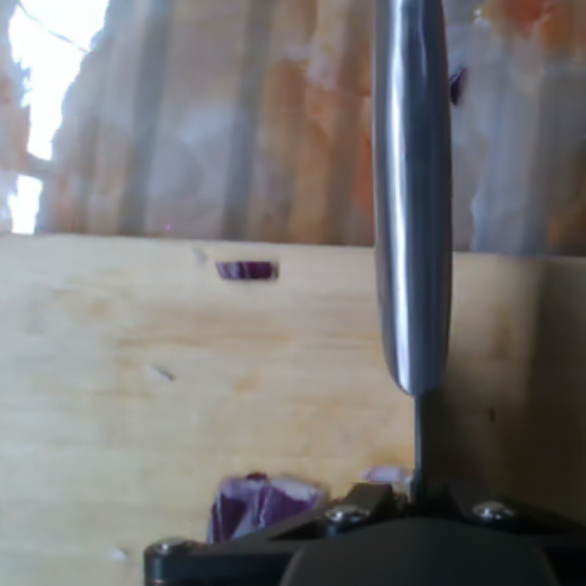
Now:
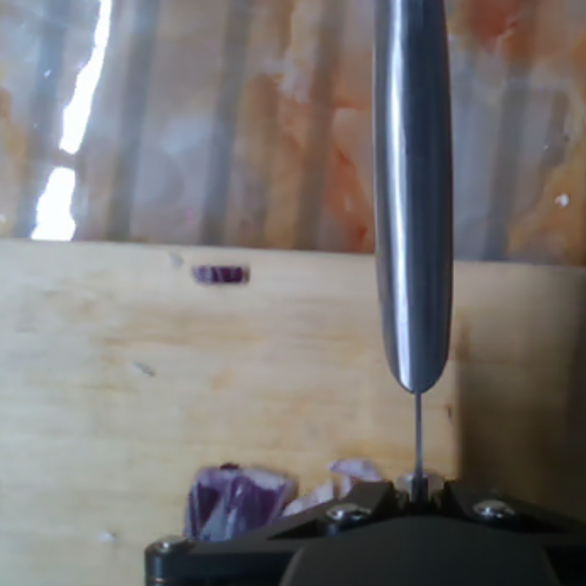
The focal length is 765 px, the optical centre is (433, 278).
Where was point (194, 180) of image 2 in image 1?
[213, 172]
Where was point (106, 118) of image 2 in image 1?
[117, 105]
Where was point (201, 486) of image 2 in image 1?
[225, 498]
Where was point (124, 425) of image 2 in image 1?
[141, 432]
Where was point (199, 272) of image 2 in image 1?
[224, 268]
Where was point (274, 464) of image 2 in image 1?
[304, 473]
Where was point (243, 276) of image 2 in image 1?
[272, 271]
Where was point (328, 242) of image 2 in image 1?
[357, 236]
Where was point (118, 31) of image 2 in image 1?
[130, 14]
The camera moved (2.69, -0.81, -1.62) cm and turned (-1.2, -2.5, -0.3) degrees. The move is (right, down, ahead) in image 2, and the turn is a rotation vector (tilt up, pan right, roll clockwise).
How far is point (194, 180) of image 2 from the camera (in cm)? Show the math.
Match in image 1: (213, 172)
Lens distortion: small
Corrected for the turn = (213, 172) rotated by (1.2, 2.5, 0.3) degrees = (249, 156)
Parallax in x = 249 − 194 = 55 px
Pixels from centre = 249 − 433 = -184 px
Depth = (focal length × move right − pixels from centre × move ahead) / parallax = (765 × 2.69 − (-184) × (-1.62)) / 55 = (2057.85 − 298.08) / 55 = 1759.77 / 55 = 32.0 cm
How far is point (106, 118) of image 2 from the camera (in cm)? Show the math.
Match in image 1: (117, 105)
Lens distortion: small
Corrected for the turn = (117, 105) rotated by (1.2, 2.5, 0.3) degrees = (155, 90)
Parallax in x = 155 − 106 = 49 px
Pixels from centre = 155 − 433 = -278 px
Depth = (focal length × move right − pixels from centre × move ahead) / parallax = (765 × 2.69 − (-278) × (-1.62)) / 49 = (2057.85 − 450.36) / 49 = 1607.49 / 49 = 32.8 cm
